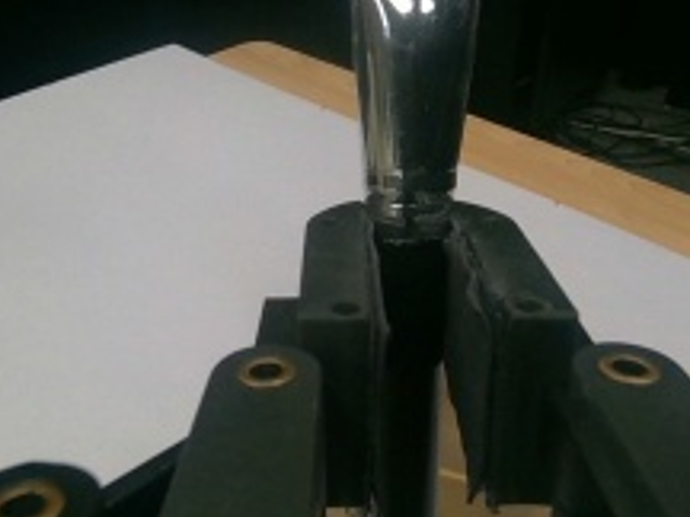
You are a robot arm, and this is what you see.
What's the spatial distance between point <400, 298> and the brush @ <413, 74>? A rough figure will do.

0.03 m

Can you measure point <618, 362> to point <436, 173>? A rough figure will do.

0.03 m

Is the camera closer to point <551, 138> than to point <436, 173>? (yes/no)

no

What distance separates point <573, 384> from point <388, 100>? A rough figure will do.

0.04 m

